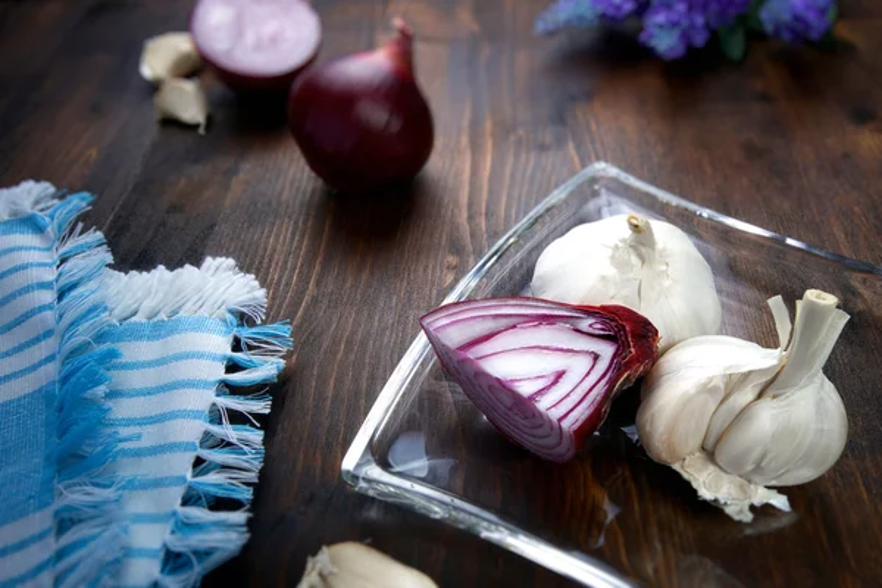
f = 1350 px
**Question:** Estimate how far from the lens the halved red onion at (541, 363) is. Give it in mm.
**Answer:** The halved red onion at (541, 363) sits about 437 millimetres away.

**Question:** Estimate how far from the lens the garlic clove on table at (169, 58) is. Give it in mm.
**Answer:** The garlic clove on table at (169, 58) sits about 657 millimetres away.

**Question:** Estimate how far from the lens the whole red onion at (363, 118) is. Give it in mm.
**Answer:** The whole red onion at (363, 118) sits about 547 millimetres away.

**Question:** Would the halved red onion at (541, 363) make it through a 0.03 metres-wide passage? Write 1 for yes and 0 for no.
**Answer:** 0

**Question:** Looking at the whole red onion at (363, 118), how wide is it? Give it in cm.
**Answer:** Best guess: 7.4 centimetres.

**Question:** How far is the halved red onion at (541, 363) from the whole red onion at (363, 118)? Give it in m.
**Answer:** ~0.158 metres

